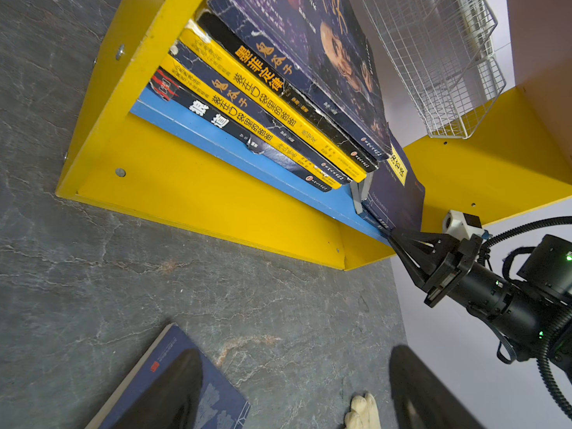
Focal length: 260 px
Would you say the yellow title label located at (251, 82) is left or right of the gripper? left
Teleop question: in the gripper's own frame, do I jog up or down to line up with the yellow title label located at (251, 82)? up
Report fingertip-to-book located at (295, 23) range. 19.0 centimetres
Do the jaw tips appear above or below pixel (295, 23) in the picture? below
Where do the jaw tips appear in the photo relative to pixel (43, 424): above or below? above
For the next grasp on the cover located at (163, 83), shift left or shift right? left
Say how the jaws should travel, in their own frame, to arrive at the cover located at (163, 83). left by 7.9 centimetres, up by 8.2 centimetres and forward by 12.4 centimetres
